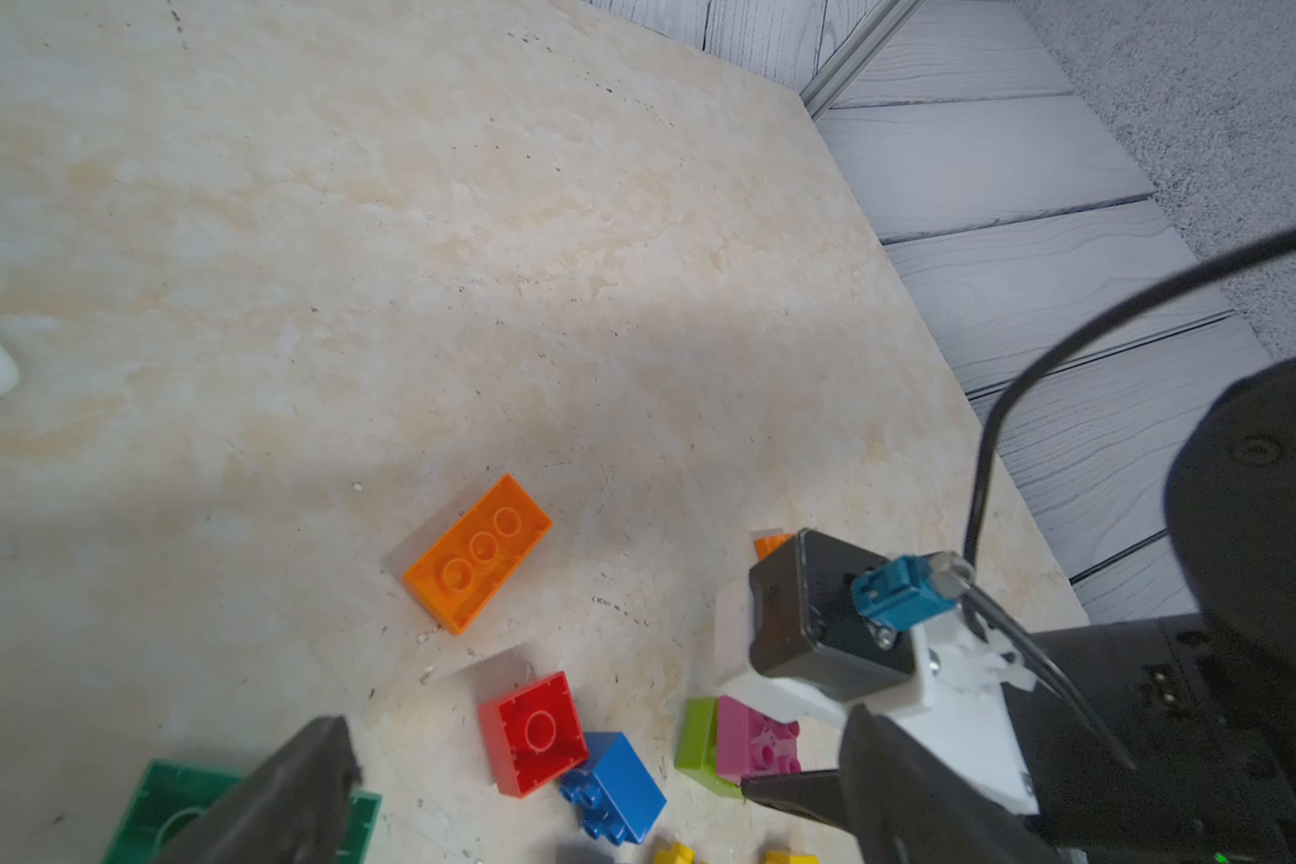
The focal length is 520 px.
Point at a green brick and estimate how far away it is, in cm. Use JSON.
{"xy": [158, 804], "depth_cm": 14.3}
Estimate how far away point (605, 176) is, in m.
0.399
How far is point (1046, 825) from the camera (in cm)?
13.9
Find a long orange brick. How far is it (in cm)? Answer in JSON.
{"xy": [479, 552], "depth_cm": 22.3}
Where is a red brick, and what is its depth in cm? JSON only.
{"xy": [534, 729], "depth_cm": 19.9}
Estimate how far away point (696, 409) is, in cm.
34.9
